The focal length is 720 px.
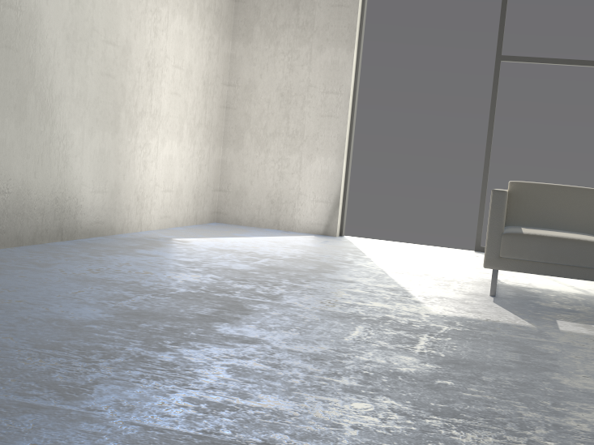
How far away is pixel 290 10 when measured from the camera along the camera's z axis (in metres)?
6.63

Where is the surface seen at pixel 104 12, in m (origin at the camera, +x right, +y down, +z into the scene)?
(-1.25, -1.37, 4.78)

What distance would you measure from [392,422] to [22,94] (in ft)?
10.3

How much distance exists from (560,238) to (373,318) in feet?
4.45

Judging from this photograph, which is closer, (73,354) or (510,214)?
(73,354)

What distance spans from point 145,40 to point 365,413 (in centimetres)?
412

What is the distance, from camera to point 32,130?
4222 mm

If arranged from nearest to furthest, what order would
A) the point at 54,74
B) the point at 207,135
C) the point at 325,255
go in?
the point at 54,74, the point at 325,255, the point at 207,135

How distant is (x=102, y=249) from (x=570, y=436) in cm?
326

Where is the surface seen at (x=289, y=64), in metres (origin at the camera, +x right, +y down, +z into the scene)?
(-0.07, -1.46, 6.66)

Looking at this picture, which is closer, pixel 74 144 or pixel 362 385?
pixel 362 385

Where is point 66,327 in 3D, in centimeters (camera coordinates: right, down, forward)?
(-78, 35, 248)

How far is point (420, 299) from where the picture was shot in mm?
3630

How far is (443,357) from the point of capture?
8.14 feet

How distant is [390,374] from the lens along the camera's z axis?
2.22 m

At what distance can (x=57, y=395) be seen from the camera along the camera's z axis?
5.91 feet

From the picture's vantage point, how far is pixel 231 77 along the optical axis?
682 cm

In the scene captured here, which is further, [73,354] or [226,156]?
[226,156]

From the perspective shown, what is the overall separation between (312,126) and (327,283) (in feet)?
9.81

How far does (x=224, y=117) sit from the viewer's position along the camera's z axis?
686 cm

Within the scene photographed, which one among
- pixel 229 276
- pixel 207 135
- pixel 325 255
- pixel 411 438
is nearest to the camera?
pixel 411 438

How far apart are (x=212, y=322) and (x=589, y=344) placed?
1.53 m

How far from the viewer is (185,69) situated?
5.98m
